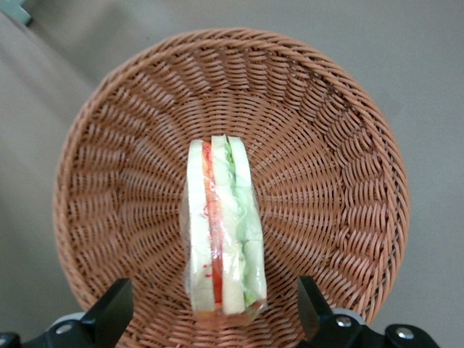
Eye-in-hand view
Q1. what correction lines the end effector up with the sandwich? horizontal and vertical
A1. 4 mm to the right and 13 mm up should do it.

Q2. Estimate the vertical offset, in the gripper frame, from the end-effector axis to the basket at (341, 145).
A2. For the arm to point straight at the basket at (341, 145), its up/down shift in the tool frame is 66 mm up.

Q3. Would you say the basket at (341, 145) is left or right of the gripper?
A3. right

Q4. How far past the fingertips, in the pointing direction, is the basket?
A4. Something like 101 mm.

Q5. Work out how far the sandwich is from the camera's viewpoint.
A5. Estimated at 185 mm.

